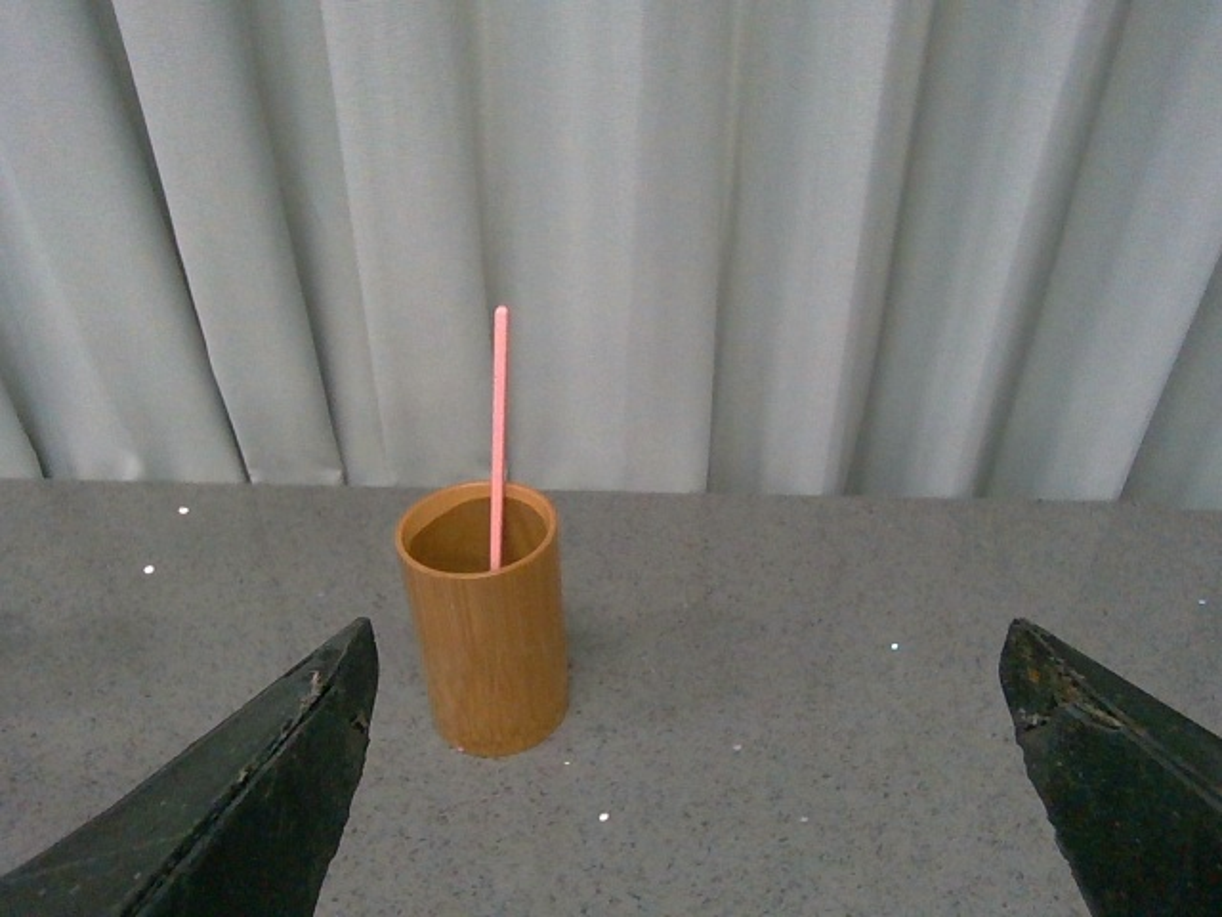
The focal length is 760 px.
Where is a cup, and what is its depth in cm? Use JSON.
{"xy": [489, 625], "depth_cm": 36.6}
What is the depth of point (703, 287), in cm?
57.3
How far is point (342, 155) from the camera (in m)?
0.497
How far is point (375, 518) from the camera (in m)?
0.615
